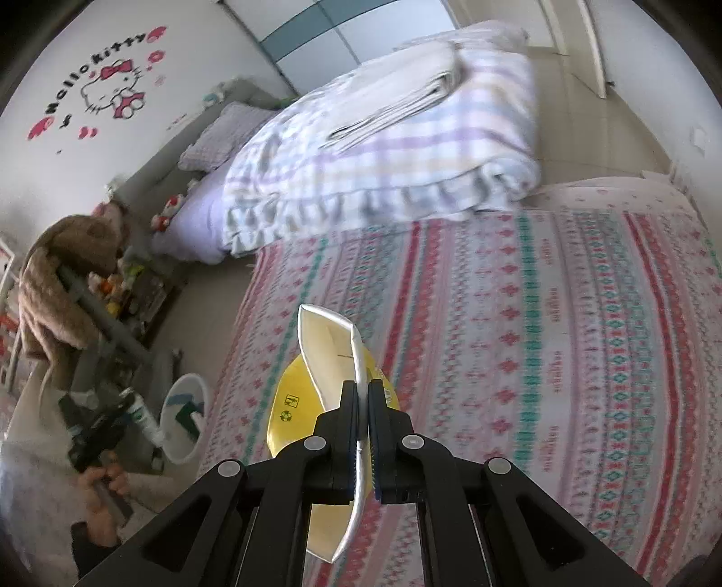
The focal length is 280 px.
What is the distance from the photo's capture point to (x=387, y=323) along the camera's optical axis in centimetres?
31.9

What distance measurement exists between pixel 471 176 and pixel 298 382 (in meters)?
0.263

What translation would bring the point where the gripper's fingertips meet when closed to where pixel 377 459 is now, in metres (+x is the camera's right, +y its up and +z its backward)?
(0.003, -0.002, 0.060)

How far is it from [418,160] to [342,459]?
305 millimetres

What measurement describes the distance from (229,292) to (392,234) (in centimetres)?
104.2

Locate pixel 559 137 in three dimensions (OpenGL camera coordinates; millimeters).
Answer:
(728, 669, -670)

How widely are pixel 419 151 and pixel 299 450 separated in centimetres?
30.9

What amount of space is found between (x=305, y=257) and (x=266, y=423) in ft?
0.896

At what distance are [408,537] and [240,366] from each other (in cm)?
33.4

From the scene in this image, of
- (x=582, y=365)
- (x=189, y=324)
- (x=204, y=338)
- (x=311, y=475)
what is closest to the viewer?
(x=311, y=475)

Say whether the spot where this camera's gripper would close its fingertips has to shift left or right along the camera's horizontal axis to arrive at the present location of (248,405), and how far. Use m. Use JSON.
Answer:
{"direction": "left", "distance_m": 0.160}

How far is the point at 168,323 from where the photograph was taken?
56.84 inches

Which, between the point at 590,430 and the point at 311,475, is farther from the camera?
the point at 590,430

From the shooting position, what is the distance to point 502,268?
0.281m

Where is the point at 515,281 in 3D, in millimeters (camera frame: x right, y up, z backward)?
(163, 39, -266)

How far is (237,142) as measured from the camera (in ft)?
4.418

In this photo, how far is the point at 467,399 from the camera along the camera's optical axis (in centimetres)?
23.4

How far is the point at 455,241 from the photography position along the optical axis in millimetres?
330

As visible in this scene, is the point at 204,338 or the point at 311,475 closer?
the point at 311,475

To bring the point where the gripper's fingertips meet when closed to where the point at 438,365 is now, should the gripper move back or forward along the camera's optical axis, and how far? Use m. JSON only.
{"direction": "forward", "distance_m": 0.135}

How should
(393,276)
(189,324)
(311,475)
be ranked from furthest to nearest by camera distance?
1. (189,324)
2. (393,276)
3. (311,475)

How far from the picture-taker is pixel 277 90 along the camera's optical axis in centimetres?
187.1

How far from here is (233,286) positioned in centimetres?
119.6

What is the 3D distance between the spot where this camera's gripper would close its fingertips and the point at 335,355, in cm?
2.4

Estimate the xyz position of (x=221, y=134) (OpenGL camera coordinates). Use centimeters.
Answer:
(-91.5, 117.9, -133.5)

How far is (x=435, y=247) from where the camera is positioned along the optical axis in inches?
13.43

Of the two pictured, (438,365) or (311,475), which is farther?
(438,365)
